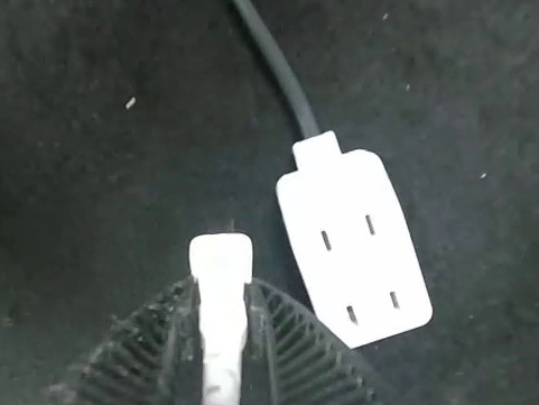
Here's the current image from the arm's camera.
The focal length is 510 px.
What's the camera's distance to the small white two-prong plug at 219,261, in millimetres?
about 128 mm

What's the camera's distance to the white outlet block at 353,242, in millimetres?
about 132 mm

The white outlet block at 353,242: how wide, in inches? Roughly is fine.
about 1 in

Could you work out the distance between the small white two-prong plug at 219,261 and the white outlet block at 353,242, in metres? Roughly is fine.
about 0.04 m

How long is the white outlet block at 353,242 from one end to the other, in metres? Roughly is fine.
about 0.06 m

